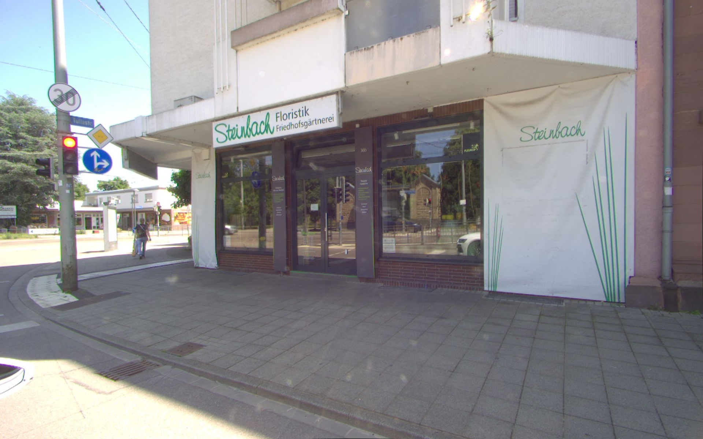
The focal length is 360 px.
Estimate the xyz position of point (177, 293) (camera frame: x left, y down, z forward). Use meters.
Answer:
(3.51, 1.31, 7.21)

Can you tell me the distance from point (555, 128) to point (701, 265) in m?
2.64

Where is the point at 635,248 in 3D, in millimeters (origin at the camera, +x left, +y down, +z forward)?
(-4115, 317, 5209)

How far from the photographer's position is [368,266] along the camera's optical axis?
732 cm

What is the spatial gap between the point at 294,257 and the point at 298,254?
0.14 meters

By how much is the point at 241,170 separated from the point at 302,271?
13.1 ft

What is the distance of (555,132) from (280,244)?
5.98 m

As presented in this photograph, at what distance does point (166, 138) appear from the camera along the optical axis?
28.8 feet

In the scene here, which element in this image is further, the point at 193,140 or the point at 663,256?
the point at 193,140

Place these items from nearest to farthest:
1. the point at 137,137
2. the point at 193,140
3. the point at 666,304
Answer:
the point at 666,304
the point at 137,137
the point at 193,140

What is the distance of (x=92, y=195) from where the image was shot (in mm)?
69256

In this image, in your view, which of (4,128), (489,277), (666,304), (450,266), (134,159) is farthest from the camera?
(4,128)

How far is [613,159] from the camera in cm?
534

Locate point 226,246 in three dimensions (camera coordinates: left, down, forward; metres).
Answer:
(3.43, 0.54, 9.84)

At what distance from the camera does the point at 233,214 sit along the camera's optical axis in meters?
9.92

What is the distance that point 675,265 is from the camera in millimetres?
4957

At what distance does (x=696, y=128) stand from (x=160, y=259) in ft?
47.5

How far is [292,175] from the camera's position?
8.54 meters

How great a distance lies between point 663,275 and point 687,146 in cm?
173

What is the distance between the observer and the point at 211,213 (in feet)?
32.3

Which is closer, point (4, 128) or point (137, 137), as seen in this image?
point (137, 137)

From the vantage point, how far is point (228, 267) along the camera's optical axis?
9.65m

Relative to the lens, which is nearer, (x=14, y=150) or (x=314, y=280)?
(x=314, y=280)
